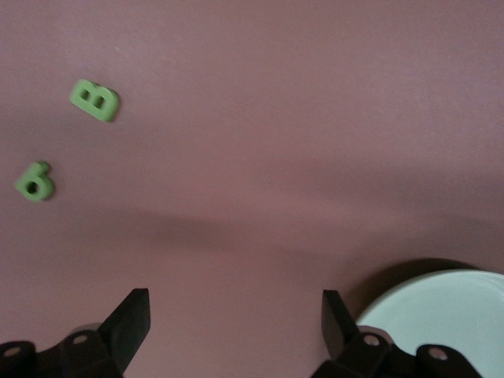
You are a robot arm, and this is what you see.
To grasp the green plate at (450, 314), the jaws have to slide right.
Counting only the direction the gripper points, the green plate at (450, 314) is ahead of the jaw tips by 0.113 metres.
